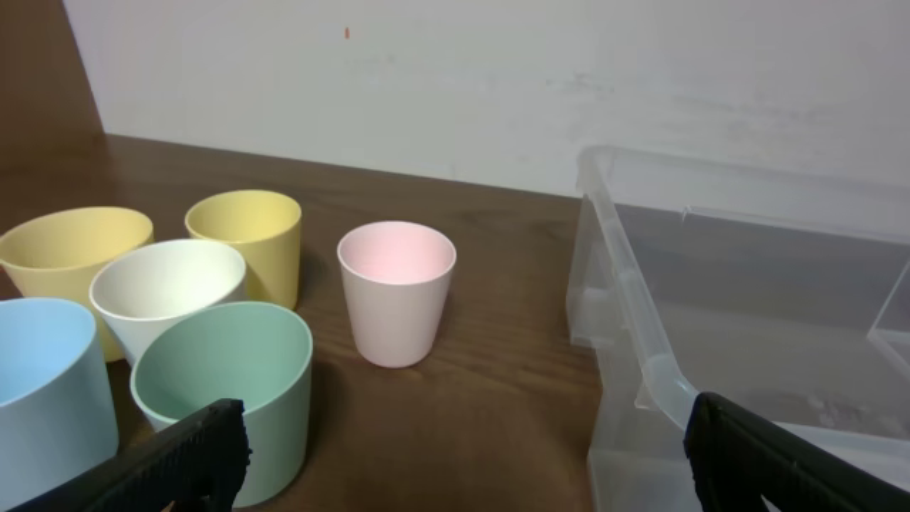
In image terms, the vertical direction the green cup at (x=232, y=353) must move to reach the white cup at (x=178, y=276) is up.
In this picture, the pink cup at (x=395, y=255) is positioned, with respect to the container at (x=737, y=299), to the left.
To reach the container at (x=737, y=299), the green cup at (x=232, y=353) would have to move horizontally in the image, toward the right.
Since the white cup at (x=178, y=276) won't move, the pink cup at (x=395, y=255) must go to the left in the image to meet it.
